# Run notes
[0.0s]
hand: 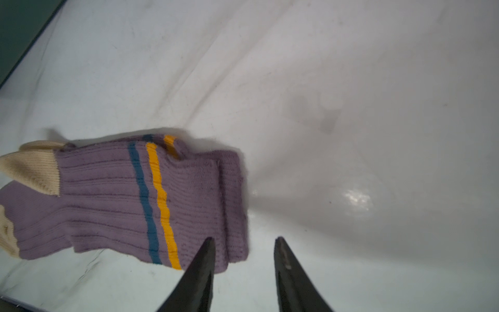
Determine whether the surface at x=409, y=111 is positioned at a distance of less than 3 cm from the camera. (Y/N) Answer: N.
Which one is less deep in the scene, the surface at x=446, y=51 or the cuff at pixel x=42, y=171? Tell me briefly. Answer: Going with the surface at x=446, y=51.
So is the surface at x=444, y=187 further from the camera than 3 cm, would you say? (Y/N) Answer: Y.
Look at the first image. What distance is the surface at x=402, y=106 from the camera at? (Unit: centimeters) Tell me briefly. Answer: 7.3 cm or so.
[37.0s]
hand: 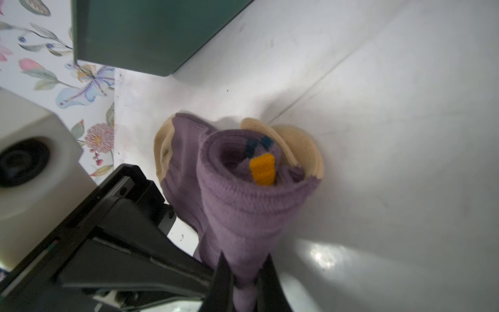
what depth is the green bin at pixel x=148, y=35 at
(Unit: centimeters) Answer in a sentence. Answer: The camera is 12.8 cm from the green bin at pixel x=148, y=35.
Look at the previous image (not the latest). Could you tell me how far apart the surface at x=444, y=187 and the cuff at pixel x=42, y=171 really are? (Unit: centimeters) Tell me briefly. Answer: Estimated: 25.7 cm.
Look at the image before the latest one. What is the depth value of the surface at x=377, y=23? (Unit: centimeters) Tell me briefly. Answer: Close to 7.1 cm.
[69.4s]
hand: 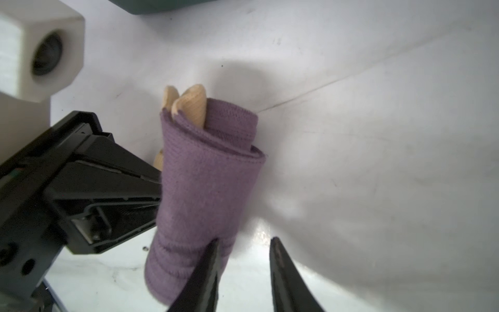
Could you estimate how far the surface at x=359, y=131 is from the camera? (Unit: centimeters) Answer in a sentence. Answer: It's 9.4 cm away.
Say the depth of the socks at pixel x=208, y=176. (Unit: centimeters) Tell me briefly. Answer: 8.1 cm.
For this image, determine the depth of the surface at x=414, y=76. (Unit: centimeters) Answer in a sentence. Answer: Its depth is about 8.5 cm.
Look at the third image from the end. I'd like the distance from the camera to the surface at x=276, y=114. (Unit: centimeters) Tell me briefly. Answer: 8.9 cm, roughly.
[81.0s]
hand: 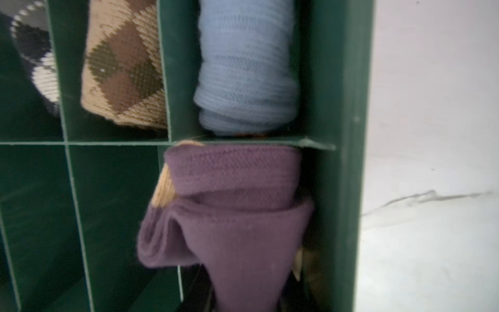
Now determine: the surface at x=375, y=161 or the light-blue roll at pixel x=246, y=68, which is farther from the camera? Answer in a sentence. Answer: It would be the surface at x=375, y=161.
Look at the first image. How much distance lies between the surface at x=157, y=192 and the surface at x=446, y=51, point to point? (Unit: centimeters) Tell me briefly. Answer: Around 15.5 cm, point to point.
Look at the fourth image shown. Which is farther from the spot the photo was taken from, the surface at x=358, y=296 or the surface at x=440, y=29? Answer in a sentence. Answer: The surface at x=358, y=296 is further away.
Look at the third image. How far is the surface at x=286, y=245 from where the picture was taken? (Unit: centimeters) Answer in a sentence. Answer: The camera is 11.4 cm from the surface at x=286, y=245.
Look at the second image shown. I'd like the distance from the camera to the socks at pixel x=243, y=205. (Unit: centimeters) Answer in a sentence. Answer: I'd say 5.8 cm.
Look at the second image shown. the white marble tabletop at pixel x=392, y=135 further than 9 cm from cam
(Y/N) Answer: N.
